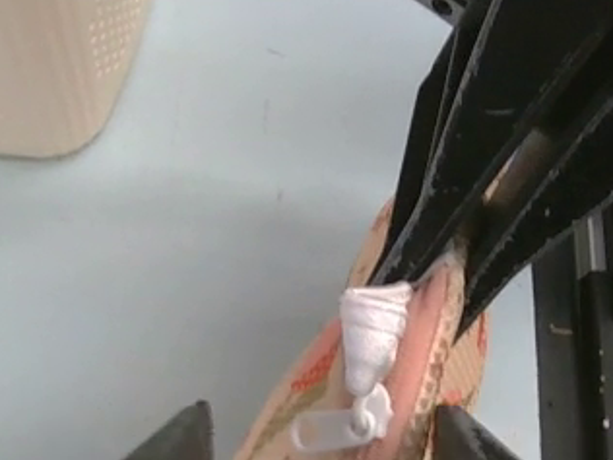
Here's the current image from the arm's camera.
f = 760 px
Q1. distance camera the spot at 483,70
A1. 140 mm.

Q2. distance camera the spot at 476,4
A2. 156 mm.

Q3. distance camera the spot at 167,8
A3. 522 mm.

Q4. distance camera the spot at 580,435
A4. 445 mm.

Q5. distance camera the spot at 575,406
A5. 452 mm.

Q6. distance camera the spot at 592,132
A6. 138 mm.

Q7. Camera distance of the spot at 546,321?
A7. 473 mm.

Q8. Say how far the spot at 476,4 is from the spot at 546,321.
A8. 353 mm.

